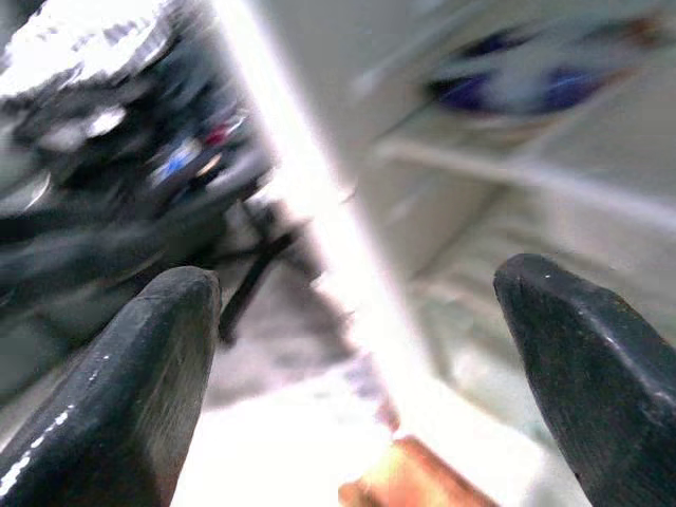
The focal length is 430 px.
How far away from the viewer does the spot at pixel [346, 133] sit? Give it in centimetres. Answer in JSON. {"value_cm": 33.8}
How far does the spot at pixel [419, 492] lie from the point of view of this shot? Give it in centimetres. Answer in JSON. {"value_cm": 64.7}
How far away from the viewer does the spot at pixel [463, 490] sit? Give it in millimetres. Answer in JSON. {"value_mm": 570}
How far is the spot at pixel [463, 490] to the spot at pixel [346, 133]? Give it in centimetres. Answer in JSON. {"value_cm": 50.0}
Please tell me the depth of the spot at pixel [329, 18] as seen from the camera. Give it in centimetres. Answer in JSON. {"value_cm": 29.2}
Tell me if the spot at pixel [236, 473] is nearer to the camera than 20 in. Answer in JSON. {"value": false}
